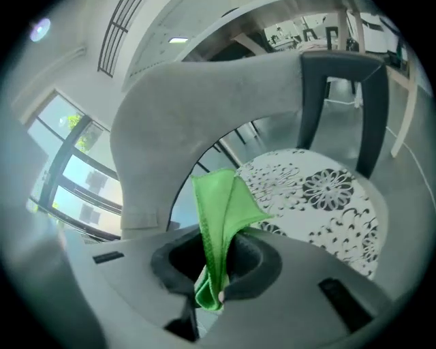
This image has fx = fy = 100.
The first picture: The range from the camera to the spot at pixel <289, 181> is 0.19 meters.
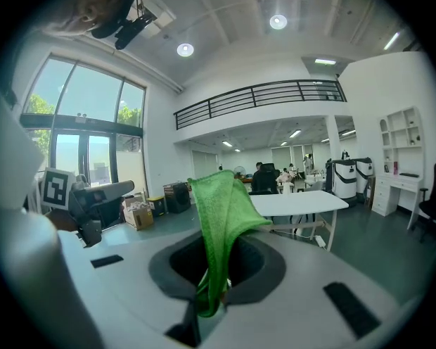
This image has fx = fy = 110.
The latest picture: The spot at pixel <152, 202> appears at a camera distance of 2.60 meters.
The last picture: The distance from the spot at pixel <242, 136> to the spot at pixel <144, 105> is 3.98 meters.
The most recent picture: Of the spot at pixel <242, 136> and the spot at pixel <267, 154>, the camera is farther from the spot at pixel <267, 154>.
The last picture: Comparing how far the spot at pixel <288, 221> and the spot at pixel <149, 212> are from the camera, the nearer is the spot at pixel <288, 221>.
